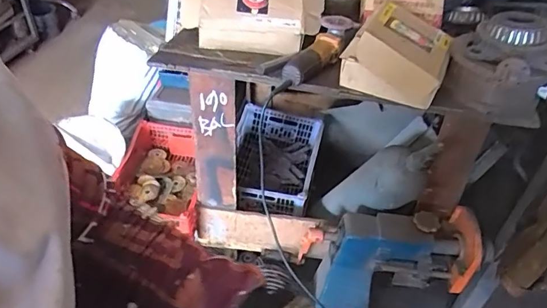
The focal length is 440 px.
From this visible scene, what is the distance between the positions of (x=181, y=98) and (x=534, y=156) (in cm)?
119.0

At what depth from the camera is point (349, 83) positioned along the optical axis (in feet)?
3.362

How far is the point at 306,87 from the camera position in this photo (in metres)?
1.023

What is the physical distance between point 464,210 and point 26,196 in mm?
1201

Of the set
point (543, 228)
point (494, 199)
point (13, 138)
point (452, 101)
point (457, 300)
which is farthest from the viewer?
point (494, 199)

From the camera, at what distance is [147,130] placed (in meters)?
1.646

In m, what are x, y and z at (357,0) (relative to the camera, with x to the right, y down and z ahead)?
(0.258, -0.469, 1.341)

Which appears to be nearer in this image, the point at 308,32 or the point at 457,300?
the point at 308,32

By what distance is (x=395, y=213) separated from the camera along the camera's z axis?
1186 mm

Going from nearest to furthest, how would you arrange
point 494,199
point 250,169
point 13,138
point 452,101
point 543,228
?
point 13,138 < point 543,228 < point 452,101 < point 494,199 < point 250,169

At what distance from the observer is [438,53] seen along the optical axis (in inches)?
41.31

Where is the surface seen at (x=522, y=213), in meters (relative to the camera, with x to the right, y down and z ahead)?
(0.563, 0.135, 0.992)

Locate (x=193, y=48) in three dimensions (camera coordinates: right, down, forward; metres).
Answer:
(-0.202, -0.268, 1.110)

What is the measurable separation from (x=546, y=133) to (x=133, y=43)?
138.4cm

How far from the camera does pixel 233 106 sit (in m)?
1.142

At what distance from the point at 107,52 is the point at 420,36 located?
1152 millimetres

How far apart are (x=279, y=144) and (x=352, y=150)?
1.300 feet

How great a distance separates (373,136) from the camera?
180.5 centimetres

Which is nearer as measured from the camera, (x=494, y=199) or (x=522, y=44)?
(x=522, y=44)

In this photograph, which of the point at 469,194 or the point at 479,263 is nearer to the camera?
the point at 479,263

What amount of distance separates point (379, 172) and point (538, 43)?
473mm

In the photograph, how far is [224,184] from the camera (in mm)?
1330

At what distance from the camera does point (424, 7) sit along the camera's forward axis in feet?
3.780
